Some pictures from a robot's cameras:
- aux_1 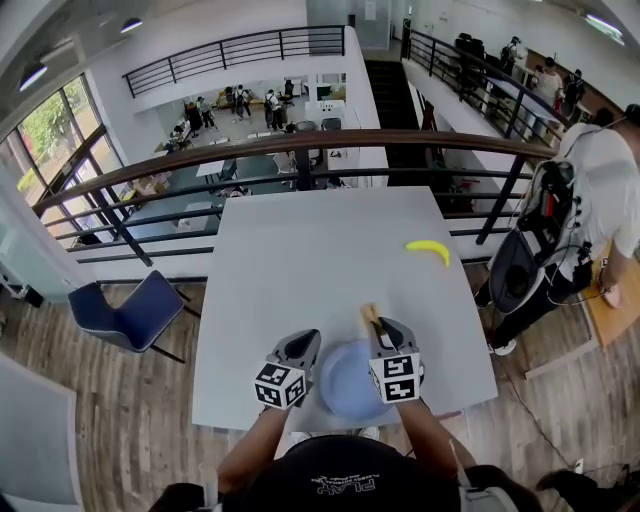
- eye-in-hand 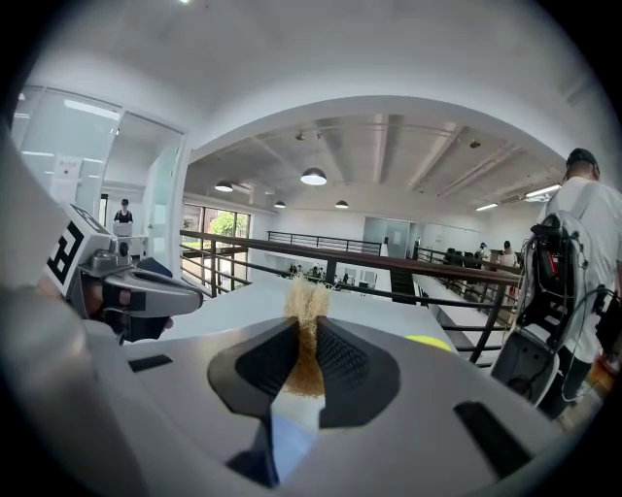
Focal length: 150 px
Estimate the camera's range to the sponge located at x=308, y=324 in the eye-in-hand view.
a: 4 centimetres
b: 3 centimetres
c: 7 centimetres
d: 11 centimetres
d
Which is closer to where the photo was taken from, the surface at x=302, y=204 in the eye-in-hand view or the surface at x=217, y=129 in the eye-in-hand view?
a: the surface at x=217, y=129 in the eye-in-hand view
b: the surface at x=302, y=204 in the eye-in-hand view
a
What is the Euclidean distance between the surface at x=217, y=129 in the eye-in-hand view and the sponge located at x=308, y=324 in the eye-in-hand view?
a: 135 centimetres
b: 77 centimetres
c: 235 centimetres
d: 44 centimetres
c
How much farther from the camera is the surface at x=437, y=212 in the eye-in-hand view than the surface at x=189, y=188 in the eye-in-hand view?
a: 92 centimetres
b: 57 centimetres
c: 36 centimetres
a
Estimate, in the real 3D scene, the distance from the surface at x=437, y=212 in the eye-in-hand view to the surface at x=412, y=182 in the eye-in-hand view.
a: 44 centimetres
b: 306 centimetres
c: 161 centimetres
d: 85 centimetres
c
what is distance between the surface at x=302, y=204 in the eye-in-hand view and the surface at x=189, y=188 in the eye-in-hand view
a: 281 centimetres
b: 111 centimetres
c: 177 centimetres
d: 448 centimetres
d
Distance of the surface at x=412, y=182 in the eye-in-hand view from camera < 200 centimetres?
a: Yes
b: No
b
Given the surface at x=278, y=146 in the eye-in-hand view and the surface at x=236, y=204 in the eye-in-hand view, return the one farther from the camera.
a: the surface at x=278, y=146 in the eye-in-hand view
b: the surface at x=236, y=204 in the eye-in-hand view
b
